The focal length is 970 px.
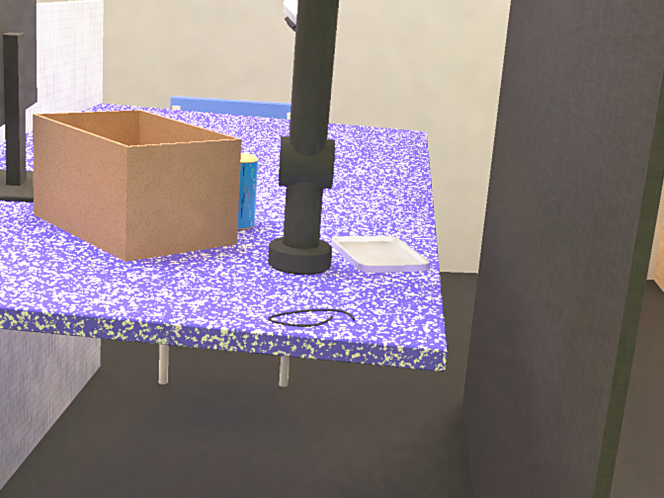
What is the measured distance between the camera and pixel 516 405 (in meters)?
1.916

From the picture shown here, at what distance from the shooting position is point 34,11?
77.08 inches

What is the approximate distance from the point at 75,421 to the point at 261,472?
59.0cm

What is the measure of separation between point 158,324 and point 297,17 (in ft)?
1.478

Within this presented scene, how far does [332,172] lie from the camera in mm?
1385

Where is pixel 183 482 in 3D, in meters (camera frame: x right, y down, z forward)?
(-0.381, 0.598, 2.481)

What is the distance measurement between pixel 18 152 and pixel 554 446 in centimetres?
106.5

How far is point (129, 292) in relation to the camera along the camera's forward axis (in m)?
1.287

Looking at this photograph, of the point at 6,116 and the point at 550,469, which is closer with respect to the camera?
the point at 550,469

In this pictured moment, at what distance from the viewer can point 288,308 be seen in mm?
1272

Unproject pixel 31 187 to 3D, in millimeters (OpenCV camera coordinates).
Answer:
(-549, -113, 1774)

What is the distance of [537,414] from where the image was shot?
1664 millimetres

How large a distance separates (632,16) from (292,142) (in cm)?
48.8

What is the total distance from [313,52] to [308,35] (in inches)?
0.98

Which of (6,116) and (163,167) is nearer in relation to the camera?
(163,167)

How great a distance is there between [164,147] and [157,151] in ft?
0.041

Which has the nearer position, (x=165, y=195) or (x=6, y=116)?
(x=165, y=195)

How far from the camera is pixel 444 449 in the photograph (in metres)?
2.758

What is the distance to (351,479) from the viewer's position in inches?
100.57

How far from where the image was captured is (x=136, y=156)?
1385mm

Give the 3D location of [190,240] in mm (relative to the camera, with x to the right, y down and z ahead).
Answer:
(-217, -13, 1484)
